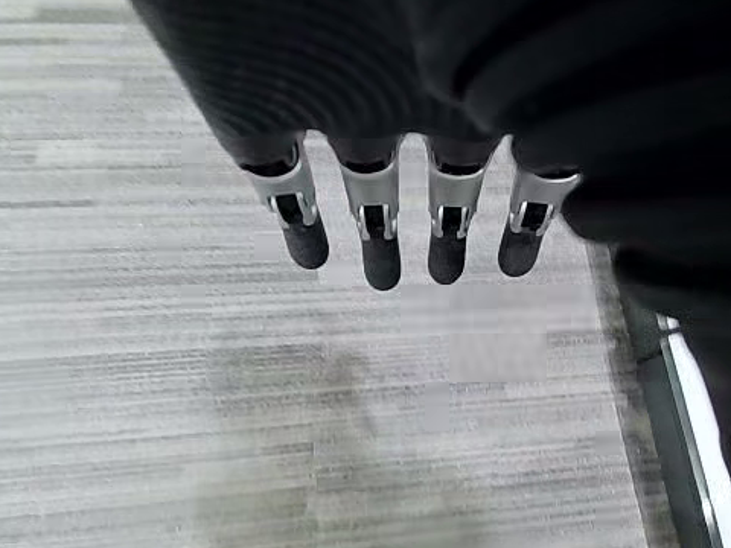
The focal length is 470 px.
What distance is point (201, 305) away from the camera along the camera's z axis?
0.58 meters

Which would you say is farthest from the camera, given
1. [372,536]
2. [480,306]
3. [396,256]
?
[480,306]

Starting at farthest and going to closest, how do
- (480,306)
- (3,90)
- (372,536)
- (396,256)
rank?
(3,90)
(480,306)
(372,536)
(396,256)

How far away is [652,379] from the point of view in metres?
0.54

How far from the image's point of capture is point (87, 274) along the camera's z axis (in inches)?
23.49

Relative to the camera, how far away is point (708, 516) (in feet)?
1.48

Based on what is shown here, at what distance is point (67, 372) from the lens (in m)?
0.55

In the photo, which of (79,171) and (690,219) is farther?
(79,171)

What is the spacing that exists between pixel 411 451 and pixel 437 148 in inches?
18.67

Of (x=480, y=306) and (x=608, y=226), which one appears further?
(x=480, y=306)

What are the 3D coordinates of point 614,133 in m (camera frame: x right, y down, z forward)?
(0.032, -0.018, 0.062)

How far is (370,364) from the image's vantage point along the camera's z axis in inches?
22.08

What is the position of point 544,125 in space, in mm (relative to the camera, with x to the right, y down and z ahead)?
(25, -20, 68)

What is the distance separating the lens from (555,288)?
1.960 feet

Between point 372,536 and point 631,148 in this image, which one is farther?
point 372,536

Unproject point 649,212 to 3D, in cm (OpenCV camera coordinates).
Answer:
(3.9, -0.9, 6.5)

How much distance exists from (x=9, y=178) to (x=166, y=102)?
20.7cm

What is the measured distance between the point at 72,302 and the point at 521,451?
547 mm

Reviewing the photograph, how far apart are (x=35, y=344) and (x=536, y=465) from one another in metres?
0.58

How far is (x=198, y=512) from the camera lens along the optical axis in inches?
19.66

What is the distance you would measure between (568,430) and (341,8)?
22.39 inches

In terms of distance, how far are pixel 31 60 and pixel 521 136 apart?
2.662 feet

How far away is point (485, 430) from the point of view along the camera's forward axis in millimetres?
533
